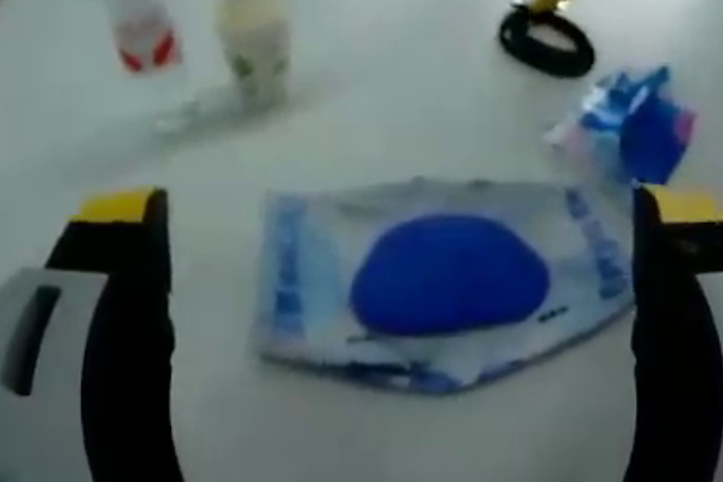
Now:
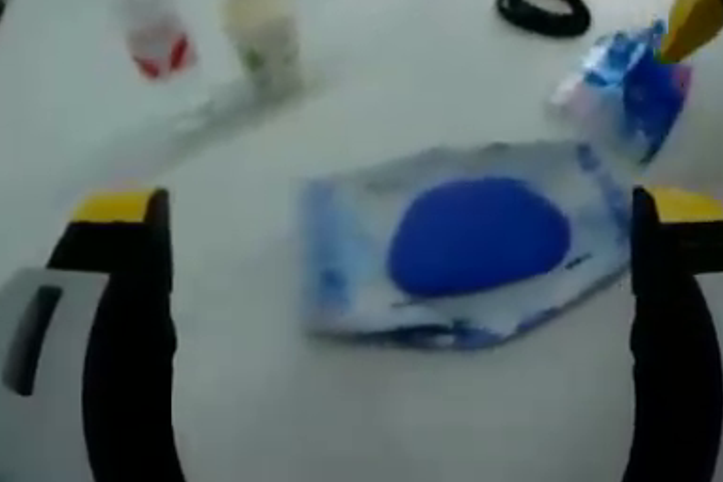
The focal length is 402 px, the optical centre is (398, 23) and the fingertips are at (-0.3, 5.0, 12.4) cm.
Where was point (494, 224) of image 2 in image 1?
[468, 266]
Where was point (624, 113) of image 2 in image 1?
[619, 159]
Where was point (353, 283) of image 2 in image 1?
[310, 310]
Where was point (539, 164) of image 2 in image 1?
[524, 207]
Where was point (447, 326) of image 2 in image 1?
[404, 367]
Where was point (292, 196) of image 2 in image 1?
[262, 212]
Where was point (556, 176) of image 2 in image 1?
[540, 221]
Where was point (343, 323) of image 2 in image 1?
[295, 350]
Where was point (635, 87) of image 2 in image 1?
[634, 132]
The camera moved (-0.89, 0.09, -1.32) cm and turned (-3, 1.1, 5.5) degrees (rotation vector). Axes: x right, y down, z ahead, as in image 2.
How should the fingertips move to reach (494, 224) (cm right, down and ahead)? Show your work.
In image 1: (468, 266)
Lens distortion: too large to triangulate
Depth by eye ≈ 21.4 cm
Right of the camera ≈ 5.8 cm
Down from the camera ≈ 12.1 cm
From the fingertips = (right, down, depth) − fingertips = (5.8, 12.1, 21.4) − (-0.3, 5.0, 12.4) = (6.1, 7.1, 9.0) cm
Between the fingers? no
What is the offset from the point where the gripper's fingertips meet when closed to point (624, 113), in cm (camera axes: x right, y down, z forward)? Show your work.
In image 1: (619, 159)
Lens distortion: too large to triangulate
Depth by eye ≈ 25.1 cm
Right of the camera ≈ 16.3 cm
Down from the camera ≈ 6.5 cm
From the fingertips = (right, down, depth) − fingertips = (16.3, 6.5, 25.1) − (-0.3, 5.0, 12.4) = (16.6, 1.5, 12.7) cm
Between the fingers? no
